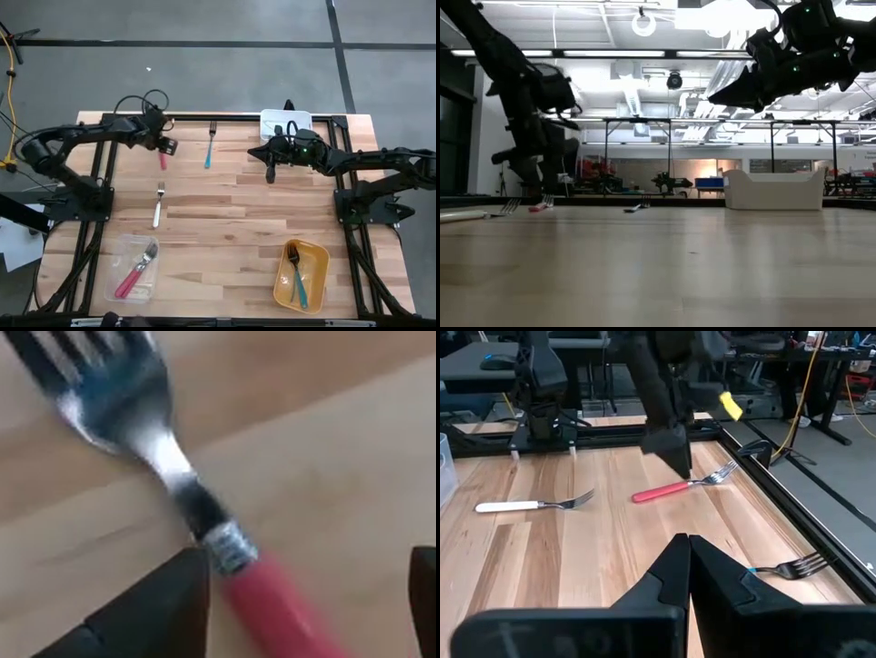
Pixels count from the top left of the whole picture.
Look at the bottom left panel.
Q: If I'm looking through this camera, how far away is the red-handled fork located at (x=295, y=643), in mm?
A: 137mm.
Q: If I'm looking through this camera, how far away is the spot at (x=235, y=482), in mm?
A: 142mm.
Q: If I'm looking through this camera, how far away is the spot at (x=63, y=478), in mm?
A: 142mm.
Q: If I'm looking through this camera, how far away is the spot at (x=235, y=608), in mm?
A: 140mm.
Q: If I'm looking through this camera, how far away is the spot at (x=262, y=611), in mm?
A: 137mm.
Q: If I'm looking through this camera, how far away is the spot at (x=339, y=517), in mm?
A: 142mm.
